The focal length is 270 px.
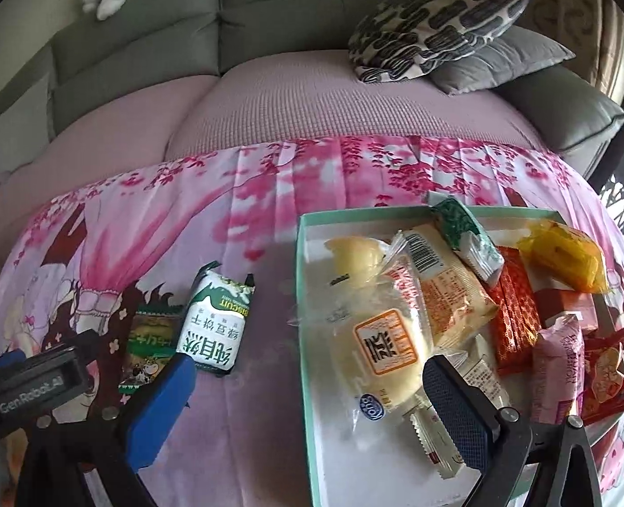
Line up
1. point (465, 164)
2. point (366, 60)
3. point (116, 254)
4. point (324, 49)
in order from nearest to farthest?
point (116, 254) < point (465, 164) < point (366, 60) < point (324, 49)

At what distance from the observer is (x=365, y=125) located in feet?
1.15

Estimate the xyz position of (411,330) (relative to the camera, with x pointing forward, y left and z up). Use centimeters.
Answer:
(12.4, -4.9, -3.7)

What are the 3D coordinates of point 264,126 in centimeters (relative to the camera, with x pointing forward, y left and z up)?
(36.4, 6.7, 18.6)

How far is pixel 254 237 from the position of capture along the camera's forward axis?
236 millimetres

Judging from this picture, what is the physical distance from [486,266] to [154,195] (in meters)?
0.34

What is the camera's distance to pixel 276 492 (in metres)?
0.12

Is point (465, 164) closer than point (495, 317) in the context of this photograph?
No

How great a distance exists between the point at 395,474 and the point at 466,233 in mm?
159

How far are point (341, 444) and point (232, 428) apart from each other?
71 millimetres

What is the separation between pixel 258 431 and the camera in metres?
0.14

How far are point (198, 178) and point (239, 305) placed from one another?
0.19 meters

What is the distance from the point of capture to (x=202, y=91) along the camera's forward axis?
617 mm

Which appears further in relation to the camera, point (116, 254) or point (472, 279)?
point (116, 254)

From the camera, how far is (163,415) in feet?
0.23

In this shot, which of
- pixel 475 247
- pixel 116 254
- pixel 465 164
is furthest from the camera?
pixel 465 164

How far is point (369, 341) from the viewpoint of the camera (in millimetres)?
128

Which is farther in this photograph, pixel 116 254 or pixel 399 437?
pixel 116 254

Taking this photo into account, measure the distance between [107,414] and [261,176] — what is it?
0.873 feet

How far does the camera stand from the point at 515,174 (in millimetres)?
287

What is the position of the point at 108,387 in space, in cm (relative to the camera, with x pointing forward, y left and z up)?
(15.8, 16.6, -10.5)

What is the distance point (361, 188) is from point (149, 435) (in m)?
0.26

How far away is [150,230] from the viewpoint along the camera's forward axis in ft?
0.82
